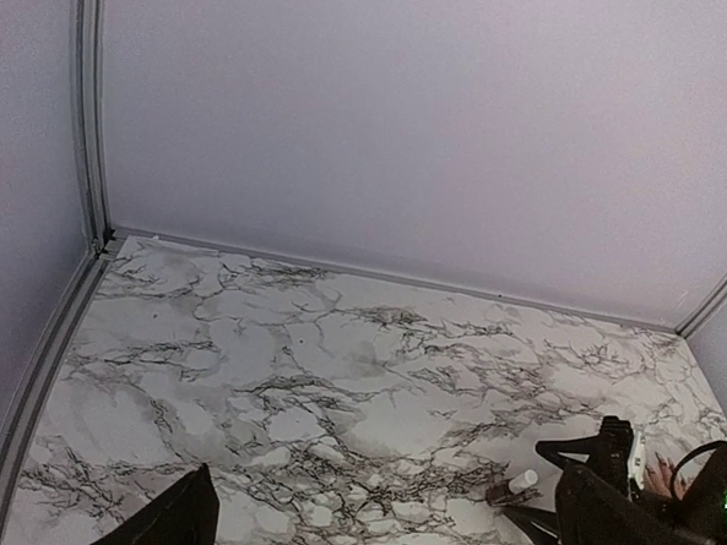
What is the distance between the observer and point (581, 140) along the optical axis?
490 millimetres

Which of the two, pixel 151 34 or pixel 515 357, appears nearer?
pixel 151 34

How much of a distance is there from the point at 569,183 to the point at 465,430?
0.372 meters

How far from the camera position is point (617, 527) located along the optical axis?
2.36 inches

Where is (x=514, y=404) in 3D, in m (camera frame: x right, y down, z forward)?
(0.194, 0.171, 0.492)

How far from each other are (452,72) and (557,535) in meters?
0.490

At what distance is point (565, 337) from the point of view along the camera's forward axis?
2.035ft

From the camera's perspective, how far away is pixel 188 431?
0.360m

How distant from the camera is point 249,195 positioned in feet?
1.775

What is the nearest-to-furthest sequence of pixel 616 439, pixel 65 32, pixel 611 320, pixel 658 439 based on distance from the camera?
pixel 616 439 < pixel 65 32 < pixel 658 439 < pixel 611 320

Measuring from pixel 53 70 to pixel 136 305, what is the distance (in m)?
0.297

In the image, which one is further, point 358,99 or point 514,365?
point 514,365

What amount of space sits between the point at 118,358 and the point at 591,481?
451 mm

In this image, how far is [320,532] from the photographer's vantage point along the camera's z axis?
0.323m

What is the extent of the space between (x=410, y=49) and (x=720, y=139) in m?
0.520

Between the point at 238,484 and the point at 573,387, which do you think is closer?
the point at 238,484

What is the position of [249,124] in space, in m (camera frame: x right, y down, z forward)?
(-0.141, -0.182, 0.474)

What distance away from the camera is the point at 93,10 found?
34.4 cm

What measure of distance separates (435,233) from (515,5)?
0.333 meters

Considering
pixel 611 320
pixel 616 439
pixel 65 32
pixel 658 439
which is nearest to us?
pixel 616 439

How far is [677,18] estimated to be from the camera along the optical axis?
0.359 metres

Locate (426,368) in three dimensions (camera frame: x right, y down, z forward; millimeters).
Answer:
(78, 119, 502)

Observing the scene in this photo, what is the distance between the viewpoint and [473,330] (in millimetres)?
575
